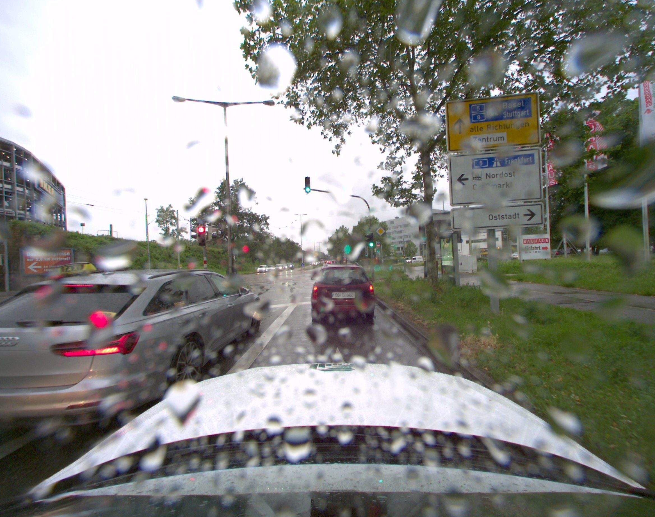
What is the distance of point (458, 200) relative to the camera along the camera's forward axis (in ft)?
20.2

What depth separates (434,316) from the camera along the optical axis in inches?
250

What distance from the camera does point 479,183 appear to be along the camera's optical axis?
612cm

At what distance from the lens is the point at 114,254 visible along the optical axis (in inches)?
1355

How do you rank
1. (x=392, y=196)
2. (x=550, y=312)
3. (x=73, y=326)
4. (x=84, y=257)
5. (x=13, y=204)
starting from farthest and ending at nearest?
(x=13, y=204) → (x=84, y=257) → (x=392, y=196) → (x=550, y=312) → (x=73, y=326)

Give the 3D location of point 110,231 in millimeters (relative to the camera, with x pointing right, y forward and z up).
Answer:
(-32254, 40635, 3921)

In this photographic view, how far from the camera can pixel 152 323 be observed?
266 centimetres

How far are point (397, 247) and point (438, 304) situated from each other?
2233 millimetres

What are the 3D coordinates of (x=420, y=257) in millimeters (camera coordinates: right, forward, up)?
(2224, 6451, 36)

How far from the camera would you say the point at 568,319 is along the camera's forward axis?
17.2 feet

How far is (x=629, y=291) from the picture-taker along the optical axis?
8.76m

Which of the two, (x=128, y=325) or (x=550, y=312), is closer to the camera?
(x=128, y=325)

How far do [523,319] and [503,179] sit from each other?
300 cm

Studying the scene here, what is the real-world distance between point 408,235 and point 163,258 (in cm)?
4673

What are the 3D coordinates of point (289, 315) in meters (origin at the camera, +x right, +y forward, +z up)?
(-1.11, 7.89, -1.62)

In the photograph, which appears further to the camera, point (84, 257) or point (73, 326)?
point (84, 257)

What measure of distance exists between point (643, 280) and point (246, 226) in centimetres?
6270

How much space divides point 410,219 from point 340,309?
2.70m

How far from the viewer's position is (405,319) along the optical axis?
21.1 feet

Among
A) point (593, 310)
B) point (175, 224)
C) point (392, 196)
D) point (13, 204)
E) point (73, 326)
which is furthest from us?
point (13, 204)

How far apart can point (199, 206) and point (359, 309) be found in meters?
63.6

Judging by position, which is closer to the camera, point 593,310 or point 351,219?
point 593,310

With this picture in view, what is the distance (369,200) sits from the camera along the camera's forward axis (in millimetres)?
16033
